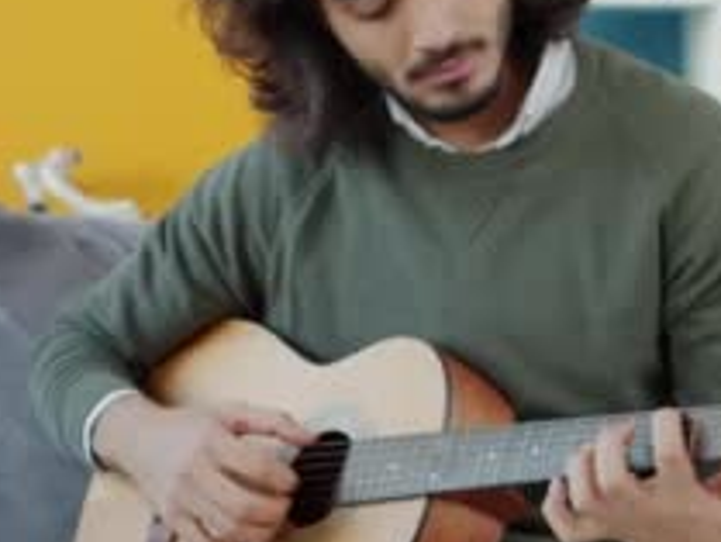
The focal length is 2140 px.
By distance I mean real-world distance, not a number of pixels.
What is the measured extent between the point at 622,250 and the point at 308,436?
0.97 ft

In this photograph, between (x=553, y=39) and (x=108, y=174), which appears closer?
(x=553, y=39)

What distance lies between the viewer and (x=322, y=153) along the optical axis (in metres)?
1.90

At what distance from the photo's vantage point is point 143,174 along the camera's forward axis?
3816 millimetres

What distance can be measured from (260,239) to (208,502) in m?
0.29

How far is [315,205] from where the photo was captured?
1.89m

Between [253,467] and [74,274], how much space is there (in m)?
0.49

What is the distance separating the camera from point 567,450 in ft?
4.98

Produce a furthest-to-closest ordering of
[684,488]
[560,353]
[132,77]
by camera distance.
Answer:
1. [132,77]
2. [560,353]
3. [684,488]

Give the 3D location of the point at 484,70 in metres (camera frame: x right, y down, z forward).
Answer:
(0.10, -0.16, 1.73)

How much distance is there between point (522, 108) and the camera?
5.88ft

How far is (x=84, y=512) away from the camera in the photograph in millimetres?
1976

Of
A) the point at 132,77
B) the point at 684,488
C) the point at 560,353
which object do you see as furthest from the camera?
the point at 132,77

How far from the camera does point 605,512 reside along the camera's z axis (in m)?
1.45

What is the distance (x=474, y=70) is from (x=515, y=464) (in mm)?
339

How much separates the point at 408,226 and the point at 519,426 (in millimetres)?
282

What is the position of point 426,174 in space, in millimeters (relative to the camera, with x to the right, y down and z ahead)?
(55, -82, 1823)

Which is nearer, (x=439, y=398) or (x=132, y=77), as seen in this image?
(x=439, y=398)

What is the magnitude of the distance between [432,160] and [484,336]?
17cm

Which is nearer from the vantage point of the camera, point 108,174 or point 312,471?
point 312,471

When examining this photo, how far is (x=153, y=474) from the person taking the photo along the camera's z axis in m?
1.83

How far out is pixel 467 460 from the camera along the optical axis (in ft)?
5.30

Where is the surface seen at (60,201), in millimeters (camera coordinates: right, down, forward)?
(-525, -121, 3723)
